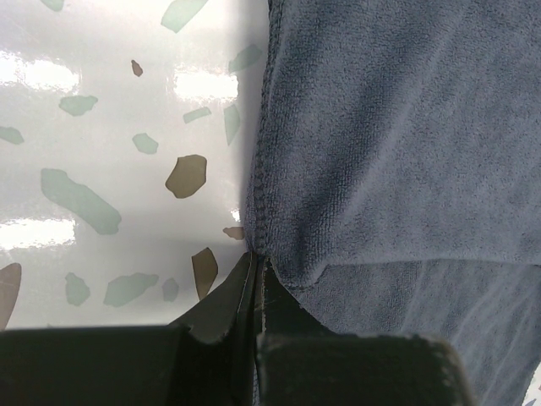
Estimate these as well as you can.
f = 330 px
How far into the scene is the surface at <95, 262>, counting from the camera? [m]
I'd estimate 0.13 meters.
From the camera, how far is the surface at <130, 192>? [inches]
Close to 5 inches.
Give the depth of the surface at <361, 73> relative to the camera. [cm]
14 centimeters from the camera.
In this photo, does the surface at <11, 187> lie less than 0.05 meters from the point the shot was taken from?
no
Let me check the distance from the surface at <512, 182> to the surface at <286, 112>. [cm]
I'd say 16 centimeters.
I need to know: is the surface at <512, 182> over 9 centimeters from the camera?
yes
